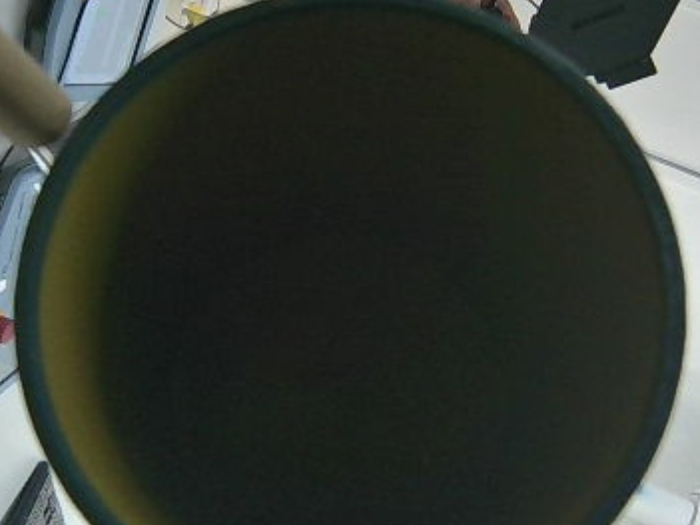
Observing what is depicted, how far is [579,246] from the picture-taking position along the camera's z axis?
12.1 centimetres

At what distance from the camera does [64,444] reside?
0.311 ft

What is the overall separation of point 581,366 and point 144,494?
0.06 meters

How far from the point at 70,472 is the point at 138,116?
4.0cm

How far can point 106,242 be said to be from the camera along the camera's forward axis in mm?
117

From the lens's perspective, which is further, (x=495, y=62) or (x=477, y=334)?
(x=477, y=334)

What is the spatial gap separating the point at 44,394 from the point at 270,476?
62 millimetres

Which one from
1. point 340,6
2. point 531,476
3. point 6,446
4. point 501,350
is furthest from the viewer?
point 6,446

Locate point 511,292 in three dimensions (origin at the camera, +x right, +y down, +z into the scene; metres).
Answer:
(0.025, 0.004, 0.144)

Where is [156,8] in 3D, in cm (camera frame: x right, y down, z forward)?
(-22.0, -28.9, 103.5)

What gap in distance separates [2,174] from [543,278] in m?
0.85

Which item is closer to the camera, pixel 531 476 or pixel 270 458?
pixel 531 476

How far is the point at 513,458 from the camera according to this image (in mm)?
136

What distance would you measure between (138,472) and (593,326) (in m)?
0.06

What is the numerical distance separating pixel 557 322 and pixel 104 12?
0.86m

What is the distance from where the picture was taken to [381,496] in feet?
0.48

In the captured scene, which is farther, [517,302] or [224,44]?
[517,302]

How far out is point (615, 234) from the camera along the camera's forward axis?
113 mm

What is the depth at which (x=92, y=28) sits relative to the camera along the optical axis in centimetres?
89.9

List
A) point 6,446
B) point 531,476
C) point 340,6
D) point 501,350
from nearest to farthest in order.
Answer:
1. point 340,6
2. point 531,476
3. point 501,350
4. point 6,446

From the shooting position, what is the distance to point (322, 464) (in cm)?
15.4

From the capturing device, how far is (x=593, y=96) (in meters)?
0.10

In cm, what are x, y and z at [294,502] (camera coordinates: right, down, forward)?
(-0.9, 3.7, 14.8)
